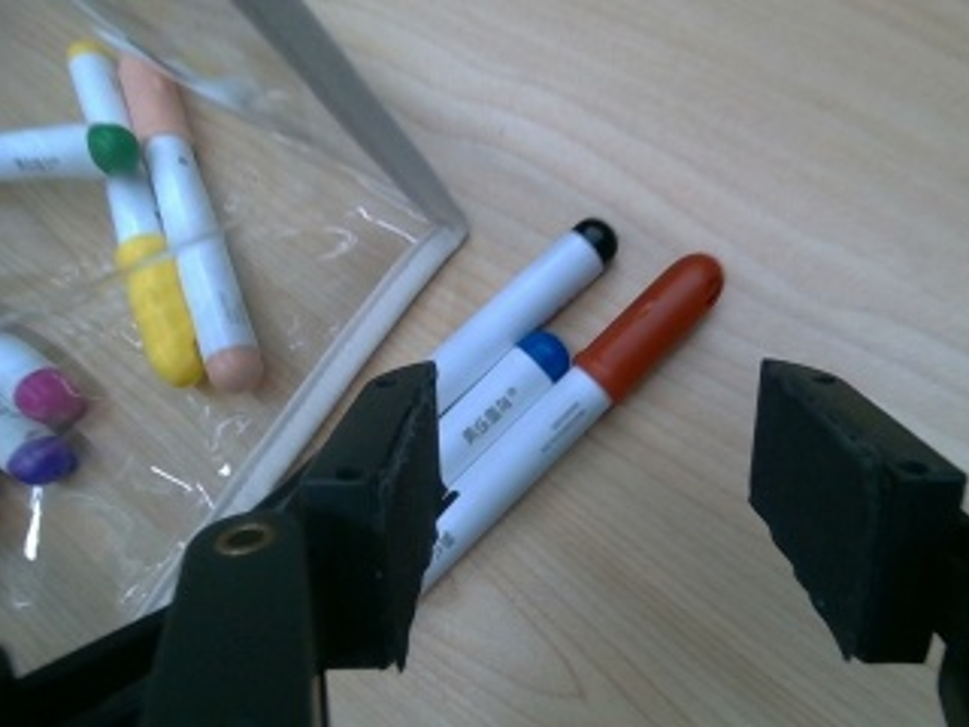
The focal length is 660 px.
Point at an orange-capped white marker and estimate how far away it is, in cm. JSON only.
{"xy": [673, 304], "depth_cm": 17.2}
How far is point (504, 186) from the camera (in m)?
0.205
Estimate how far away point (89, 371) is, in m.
0.203
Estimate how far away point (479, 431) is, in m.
0.169
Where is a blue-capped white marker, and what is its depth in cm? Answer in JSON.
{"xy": [531, 368], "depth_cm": 17.2}
